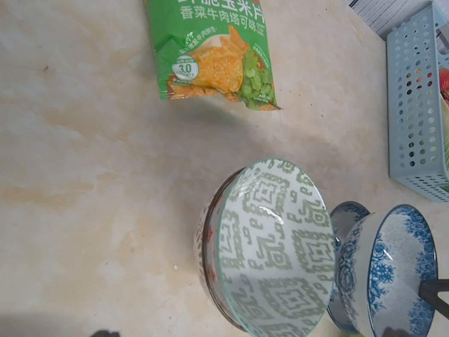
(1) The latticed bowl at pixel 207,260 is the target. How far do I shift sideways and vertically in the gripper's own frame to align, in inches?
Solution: left 0.8 inches, down 1.5 inches
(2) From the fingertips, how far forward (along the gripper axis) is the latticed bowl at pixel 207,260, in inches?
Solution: approximately 2.8 inches
